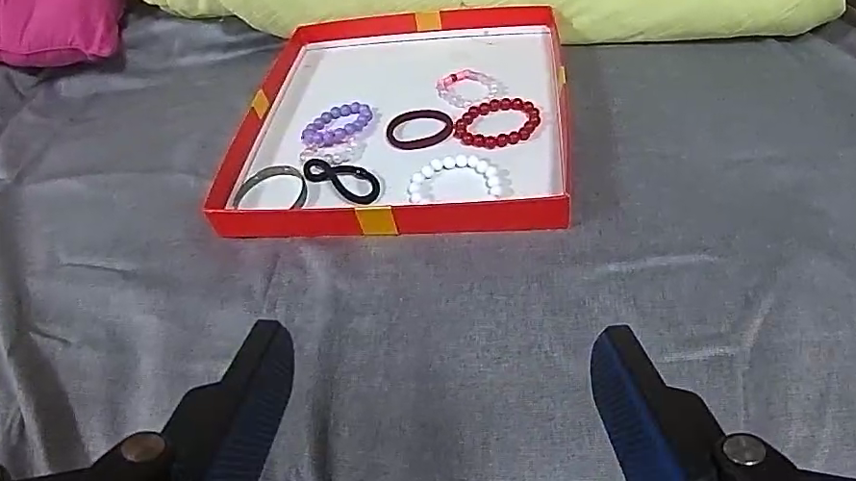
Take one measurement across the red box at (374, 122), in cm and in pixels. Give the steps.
Physical size ≈ 27.8 cm
Edge pixels: (236, 128), (567, 116)
Size in the image = √((567 - 236)² + (128 - 116)²) = 331 px
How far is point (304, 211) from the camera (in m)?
0.40
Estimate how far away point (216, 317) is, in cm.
36.7
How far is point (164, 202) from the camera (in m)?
0.47
